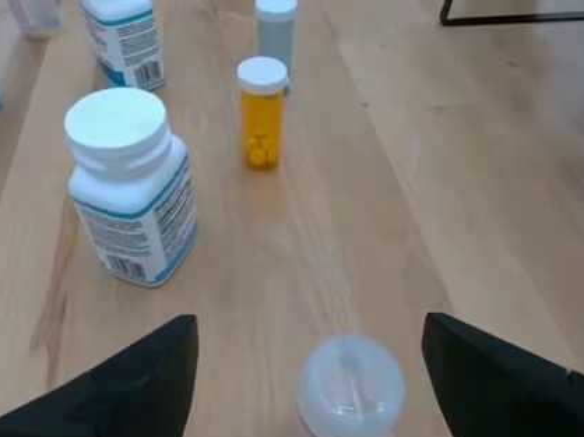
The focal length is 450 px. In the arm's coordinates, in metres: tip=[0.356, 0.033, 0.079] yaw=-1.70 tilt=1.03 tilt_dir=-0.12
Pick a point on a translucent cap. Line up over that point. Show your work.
Translucent cap: pixel (349, 405)
Going straight down, the gripper lands at: (301, 394)
Gap right in the picture ≈ 0.015 m
Gap up in the picture ≈ -0.004 m
Picture right, in the arm's axes = (cos(yaw), sin(yaw)) = (cos(-1.70), sin(-1.70)) = (-0.129, -0.992)
Picture up, in the arm's axes = (-sin(yaw), cos(yaw)) = (0.992, -0.129)
Move = gap right · picture right + gap up · picture up = 0.015 · (-0.129, -0.992) + (-0.004) · (0.992, -0.129) = (-0.006, -0.014) m
Target = tip + move = (0.356, 0.033) + (-0.006, -0.014) = (0.350, 0.019) m
Length of the move = √((-0.006)² + (-0.014)²) = 0.015 m
Lined up already (within 0.02 m)? 0.015 < 0.02, so yes
